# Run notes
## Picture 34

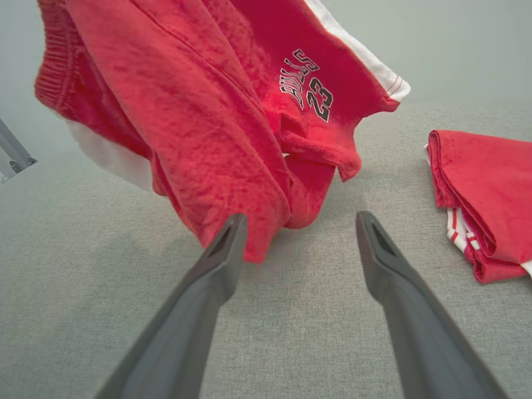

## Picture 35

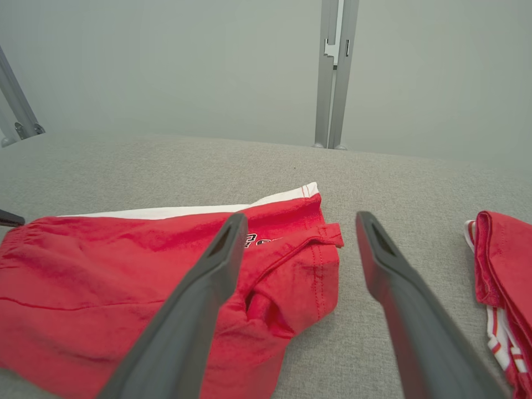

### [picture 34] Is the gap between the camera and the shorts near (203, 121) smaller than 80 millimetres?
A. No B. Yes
A.

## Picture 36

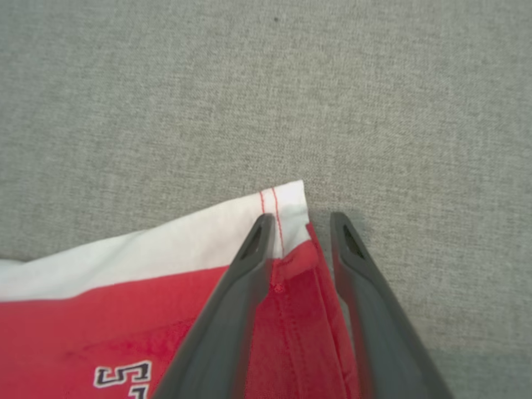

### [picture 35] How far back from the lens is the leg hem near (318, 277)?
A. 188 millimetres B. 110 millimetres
A.

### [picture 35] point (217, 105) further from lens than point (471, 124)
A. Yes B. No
A.

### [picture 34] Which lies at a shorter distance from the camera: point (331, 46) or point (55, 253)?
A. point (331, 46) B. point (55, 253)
A.

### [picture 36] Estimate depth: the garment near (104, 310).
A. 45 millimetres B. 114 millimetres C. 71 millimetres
B.

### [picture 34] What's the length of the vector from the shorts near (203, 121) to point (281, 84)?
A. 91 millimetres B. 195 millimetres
A.

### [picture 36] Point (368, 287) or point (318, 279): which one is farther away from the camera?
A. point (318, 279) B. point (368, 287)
A.

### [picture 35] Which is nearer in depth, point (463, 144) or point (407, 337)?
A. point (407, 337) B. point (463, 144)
A.

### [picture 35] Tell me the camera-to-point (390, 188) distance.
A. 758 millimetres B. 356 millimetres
B.

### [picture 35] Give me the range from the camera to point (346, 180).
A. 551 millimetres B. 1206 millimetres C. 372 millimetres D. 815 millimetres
C.

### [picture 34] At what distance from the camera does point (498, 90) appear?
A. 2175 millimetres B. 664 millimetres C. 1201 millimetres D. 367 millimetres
B.

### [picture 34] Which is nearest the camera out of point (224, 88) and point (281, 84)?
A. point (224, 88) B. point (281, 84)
A.

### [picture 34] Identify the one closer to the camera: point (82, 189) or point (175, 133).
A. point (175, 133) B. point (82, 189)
A.

